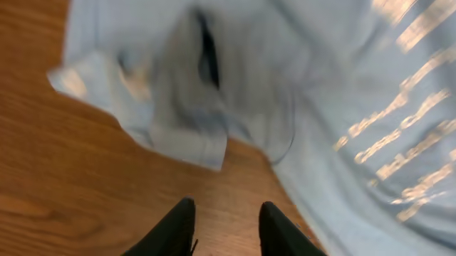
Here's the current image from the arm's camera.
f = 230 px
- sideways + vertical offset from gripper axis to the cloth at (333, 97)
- Go 7.4 cm to the right and 2.1 cm up.
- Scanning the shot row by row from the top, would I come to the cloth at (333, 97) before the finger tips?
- Yes.
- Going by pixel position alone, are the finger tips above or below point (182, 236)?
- In the camera image, the finger tips are above point (182, 236).
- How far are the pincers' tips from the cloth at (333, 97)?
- It measures 11.5 cm.
